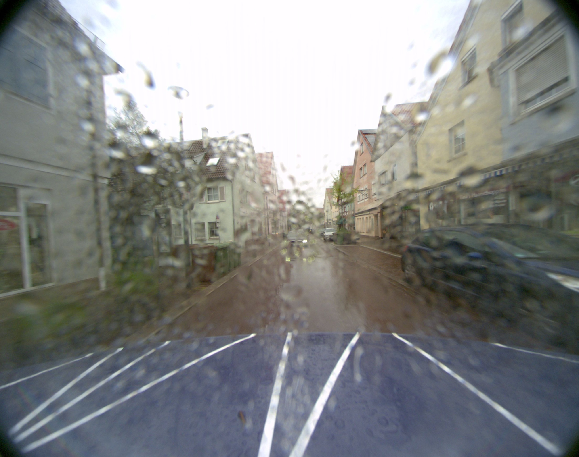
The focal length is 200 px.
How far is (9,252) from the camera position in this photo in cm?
421

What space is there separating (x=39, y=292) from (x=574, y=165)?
13.3 m

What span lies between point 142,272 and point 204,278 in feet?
16.1

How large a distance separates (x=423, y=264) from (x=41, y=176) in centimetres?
857

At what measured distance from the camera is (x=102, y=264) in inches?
219

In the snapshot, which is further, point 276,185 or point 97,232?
point 276,185

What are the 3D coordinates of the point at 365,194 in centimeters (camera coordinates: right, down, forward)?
(908, -443, 2464)

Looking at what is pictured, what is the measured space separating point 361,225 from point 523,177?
2063 centimetres

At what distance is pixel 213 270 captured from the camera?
21.3 ft

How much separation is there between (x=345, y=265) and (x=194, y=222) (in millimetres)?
14189

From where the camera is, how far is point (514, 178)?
687 centimetres

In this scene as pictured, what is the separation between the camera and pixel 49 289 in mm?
4526

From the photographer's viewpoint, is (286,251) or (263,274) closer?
(263,274)

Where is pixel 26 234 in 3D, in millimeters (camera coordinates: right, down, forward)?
(-5731, 73, 4418)

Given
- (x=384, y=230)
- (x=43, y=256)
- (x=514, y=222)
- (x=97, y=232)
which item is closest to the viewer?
(x=43, y=256)

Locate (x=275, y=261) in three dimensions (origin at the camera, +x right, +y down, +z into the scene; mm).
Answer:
(-803, 1623, 10729)

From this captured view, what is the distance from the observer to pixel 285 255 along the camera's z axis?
12930 mm

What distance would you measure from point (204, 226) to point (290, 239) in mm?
8076

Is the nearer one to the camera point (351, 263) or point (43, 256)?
point (43, 256)

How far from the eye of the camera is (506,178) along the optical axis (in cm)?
669

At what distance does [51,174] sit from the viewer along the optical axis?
458 cm

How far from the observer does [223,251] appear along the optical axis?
6.79 m

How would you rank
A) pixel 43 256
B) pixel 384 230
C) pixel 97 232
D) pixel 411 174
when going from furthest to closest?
pixel 384 230, pixel 411 174, pixel 97 232, pixel 43 256
